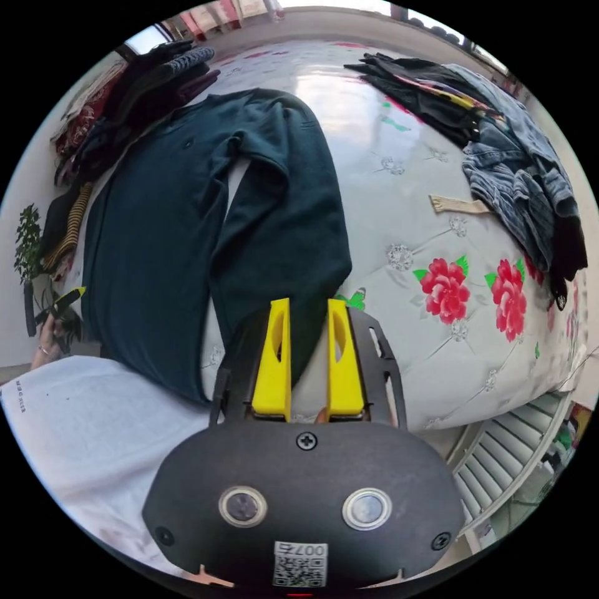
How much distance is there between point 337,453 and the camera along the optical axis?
0.040 meters

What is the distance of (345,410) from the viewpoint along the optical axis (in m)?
0.058

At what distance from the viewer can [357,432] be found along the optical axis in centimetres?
4.5

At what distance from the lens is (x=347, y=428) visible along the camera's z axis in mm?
46

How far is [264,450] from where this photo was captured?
0.041 m

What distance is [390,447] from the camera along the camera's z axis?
1.54 inches

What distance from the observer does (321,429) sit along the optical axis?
4.7 cm

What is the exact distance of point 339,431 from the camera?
1.79 inches

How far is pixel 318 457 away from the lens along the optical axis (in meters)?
0.039
